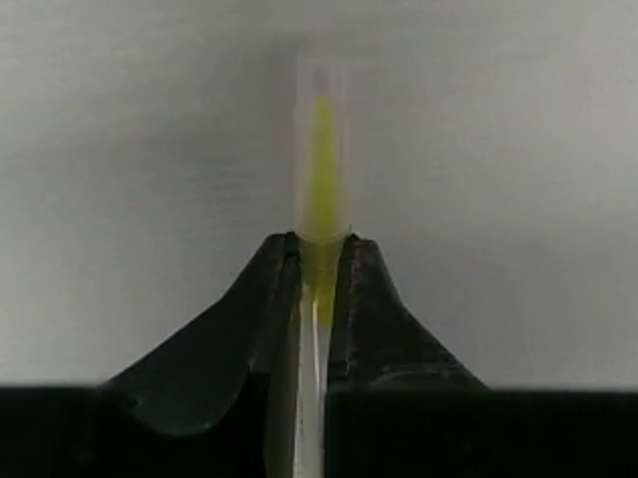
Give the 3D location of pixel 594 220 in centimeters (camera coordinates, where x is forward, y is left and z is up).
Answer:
(17.3, -6.1, 0.4)

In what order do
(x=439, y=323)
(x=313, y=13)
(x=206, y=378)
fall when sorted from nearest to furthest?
(x=206, y=378), (x=313, y=13), (x=439, y=323)

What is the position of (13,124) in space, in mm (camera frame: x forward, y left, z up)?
(149, 57, 22)

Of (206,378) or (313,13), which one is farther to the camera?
(313,13)

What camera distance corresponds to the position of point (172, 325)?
179 millimetres

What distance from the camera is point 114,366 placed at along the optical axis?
18.4 centimetres

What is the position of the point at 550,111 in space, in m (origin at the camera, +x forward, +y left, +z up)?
(0.157, -0.047, 0.026)

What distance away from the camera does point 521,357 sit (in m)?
0.195

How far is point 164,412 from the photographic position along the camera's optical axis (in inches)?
2.84

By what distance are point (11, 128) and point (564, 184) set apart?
0.112 metres

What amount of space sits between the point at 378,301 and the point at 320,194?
0.057 meters

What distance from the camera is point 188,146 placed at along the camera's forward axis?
154 mm

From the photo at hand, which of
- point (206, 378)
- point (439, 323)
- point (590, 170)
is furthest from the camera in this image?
point (439, 323)

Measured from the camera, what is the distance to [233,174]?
159 mm

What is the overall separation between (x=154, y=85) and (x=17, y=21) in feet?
0.085

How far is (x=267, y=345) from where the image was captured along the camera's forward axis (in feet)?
0.307

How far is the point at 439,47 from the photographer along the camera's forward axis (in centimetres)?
14.7

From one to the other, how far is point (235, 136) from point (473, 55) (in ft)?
0.159

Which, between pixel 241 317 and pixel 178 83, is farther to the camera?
pixel 178 83

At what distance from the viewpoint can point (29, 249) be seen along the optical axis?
0.165 metres

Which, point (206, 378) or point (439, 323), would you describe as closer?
point (206, 378)

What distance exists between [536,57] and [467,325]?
0.067 meters

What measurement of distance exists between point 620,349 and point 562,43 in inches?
3.39
